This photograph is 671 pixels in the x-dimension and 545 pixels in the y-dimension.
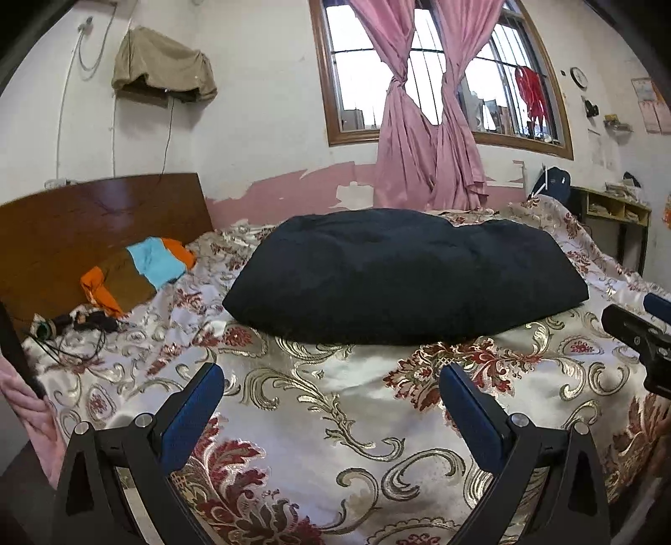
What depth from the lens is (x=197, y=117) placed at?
53.69 inches

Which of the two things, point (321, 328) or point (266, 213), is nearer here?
point (321, 328)

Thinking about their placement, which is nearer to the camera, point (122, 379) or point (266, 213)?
point (122, 379)

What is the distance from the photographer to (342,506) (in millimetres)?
153

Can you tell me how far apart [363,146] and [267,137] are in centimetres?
60.8

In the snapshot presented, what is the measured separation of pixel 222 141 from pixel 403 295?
5.675 feet

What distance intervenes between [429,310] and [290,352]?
0.179 metres

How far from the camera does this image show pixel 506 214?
1187 millimetres

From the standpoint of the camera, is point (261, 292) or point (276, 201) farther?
point (276, 201)

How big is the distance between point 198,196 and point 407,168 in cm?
127.8

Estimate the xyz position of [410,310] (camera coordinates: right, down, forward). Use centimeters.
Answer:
(9.3, 2.2, 30.0)

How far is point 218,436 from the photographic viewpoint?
0.651 ft

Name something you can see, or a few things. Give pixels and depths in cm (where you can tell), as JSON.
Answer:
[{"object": "large black padded garment", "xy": [403, 273], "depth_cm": 31.1}, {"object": "headset", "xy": [71, 327]}, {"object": "floral bedspread", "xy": [319, 424], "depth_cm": 23.1}, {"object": "wooden headboard", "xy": [84, 218]}]

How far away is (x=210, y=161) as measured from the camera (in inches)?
58.34

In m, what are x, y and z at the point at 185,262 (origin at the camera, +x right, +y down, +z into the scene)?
(-0.603, -0.119, 0.934)

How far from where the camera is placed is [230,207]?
158.2cm

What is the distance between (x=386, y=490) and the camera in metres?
0.162

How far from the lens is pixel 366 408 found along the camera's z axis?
0.245 metres
